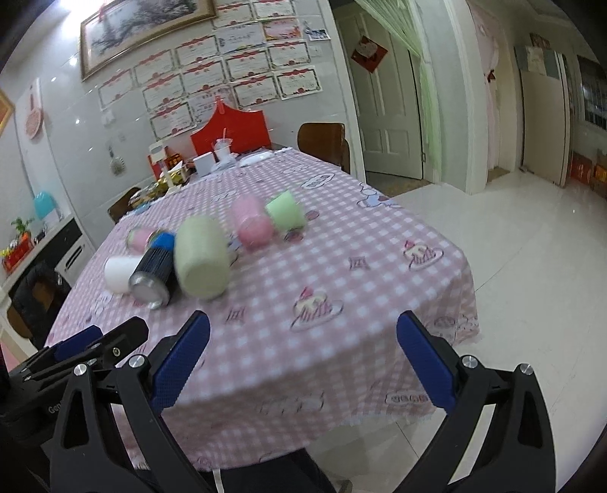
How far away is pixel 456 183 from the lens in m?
1.835

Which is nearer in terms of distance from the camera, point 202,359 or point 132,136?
point 202,359

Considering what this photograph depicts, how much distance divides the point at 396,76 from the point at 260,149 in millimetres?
1629

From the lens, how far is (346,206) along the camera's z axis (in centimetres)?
39.9

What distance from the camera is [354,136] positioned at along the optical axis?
153.7 centimetres

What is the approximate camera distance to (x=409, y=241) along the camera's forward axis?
0.285 metres

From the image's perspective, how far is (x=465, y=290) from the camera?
0.249 metres

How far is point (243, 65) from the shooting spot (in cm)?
106.7

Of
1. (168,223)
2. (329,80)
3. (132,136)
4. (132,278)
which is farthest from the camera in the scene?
(329,80)

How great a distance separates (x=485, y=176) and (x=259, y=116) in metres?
2.061

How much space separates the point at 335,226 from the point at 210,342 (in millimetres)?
238

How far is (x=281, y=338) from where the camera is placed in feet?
0.699

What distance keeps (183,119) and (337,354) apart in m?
1.468

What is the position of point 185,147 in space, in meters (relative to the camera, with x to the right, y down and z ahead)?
(-0.712, -0.610, 1.212)

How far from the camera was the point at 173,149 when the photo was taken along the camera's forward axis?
3.910 feet

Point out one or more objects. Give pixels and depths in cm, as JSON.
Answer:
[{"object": "small green cup", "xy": [286, 211], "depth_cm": 34.0}, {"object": "pink cup", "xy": [252, 223], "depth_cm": 33.0}]

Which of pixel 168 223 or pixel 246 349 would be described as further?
pixel 168 223

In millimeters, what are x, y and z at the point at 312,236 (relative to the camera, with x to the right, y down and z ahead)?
(15, -15, 346)
